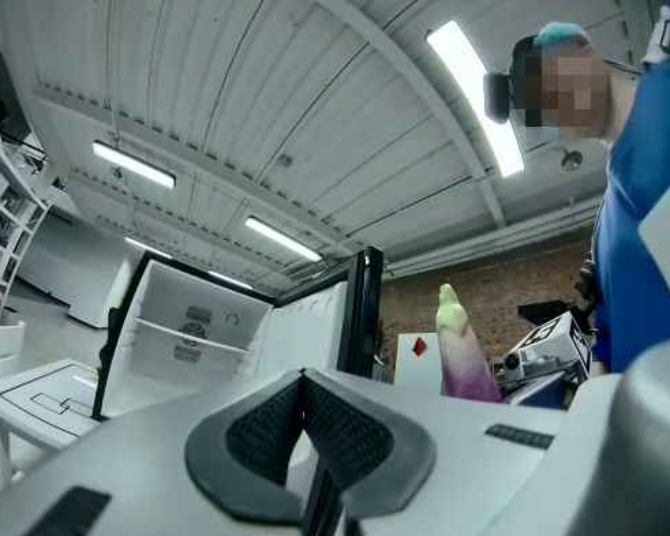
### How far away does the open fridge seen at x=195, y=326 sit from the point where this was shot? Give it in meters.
0.609 meters

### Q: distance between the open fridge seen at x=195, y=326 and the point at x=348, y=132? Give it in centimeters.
189.3 centimeters

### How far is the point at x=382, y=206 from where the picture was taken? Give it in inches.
98.9 inches

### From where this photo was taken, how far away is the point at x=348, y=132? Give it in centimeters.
168.3 centimeters

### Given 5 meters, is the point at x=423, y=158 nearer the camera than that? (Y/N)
Y

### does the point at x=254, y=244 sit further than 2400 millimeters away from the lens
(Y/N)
Y

